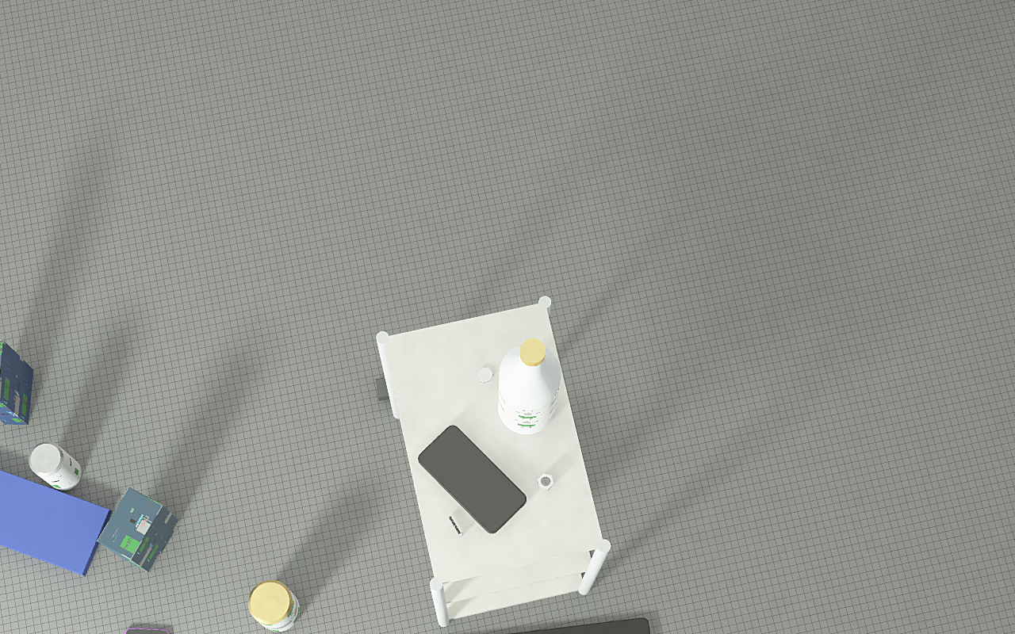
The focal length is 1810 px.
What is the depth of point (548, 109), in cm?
302.6
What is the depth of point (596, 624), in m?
2.791
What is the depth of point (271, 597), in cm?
268.5
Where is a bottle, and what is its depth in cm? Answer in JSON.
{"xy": [528, 387], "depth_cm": 218.1}
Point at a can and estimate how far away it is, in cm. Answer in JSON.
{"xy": [273, 605], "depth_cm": 268.2}
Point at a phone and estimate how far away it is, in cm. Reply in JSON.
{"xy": [472, 479], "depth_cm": 236.2}
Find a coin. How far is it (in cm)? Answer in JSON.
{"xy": [484, 375], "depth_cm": 240.5}
